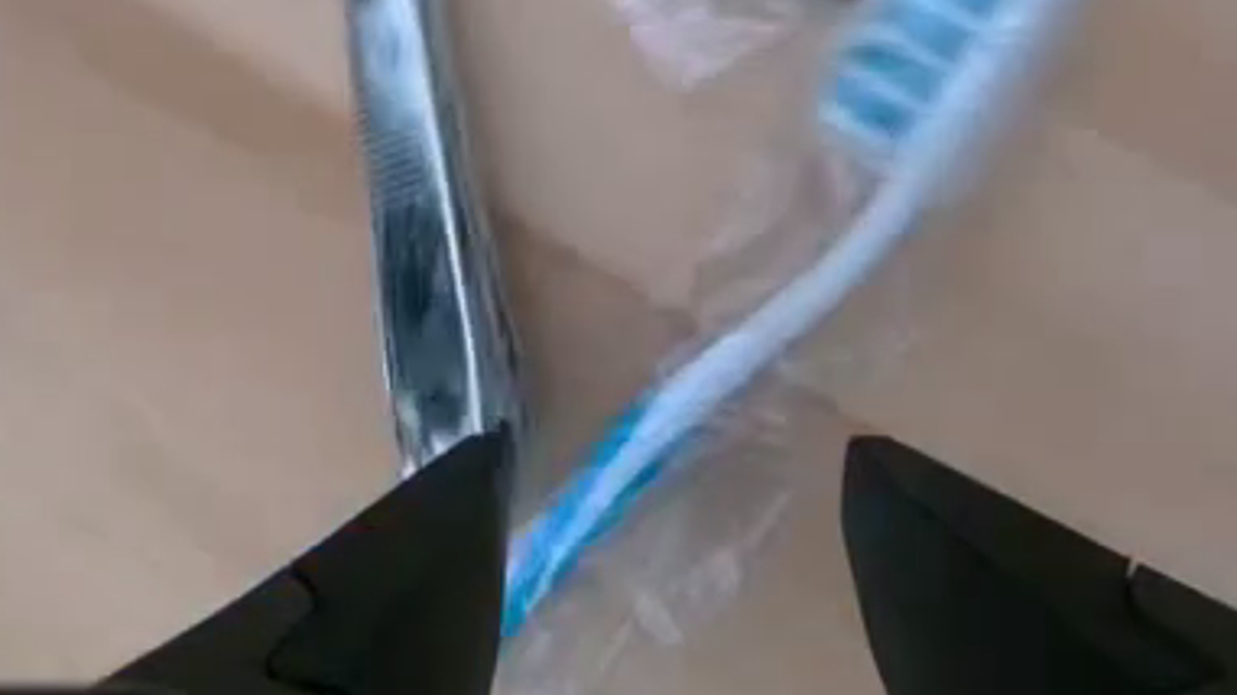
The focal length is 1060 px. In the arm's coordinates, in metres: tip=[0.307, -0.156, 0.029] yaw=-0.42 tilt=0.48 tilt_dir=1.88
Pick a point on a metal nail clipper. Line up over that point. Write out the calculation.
Metal nail clipper: at (452, 362)
Where the gripper would land: (748, 448)
Error right in the picture: about -0.038 m
Error up in the picture: about 0.012 m
Picture right, in the arm's axes = (cos(yaw), sin(yaw)) = (cos(-0.42), sin(-0.42)) = (0.913, -0.408)
Picture up, in the arm's axes = (-sin(yaw), cos(yaw)) = (0.408, 0.913)
Move = error right * picture right + error up * picture up = -0.038 * (0.913, -0.408) + 0.012 * (0.408, 0.913) = (-0.030, 0.026) m
New position = tip + move = (0.307, -0.156) + (-0.030, 0.026) = (0.277, -0.130) m
Length of the move = sqrt((-0.030)^2 + 0.026^2) = 0.040 m
Lined up before the move (within 0.02 m)? 0.040 >= 0.02, so no
